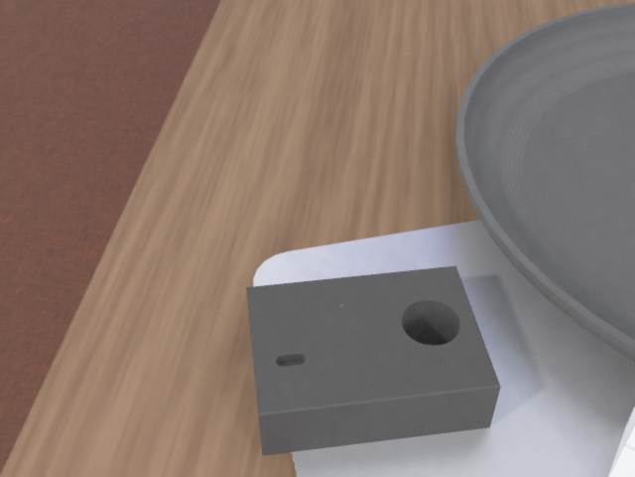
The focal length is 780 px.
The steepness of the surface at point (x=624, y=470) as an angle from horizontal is 90 deg.
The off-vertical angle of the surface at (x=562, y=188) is 90 deg.
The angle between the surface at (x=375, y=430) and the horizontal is 90 deg.
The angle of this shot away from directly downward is 46 deg.
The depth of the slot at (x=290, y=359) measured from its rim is 0.4 cm.
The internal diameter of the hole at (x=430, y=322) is 1.9 cm.
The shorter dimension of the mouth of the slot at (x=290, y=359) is 0.4 cm.
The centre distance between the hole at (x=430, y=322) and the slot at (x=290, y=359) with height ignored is 4.7 cm.
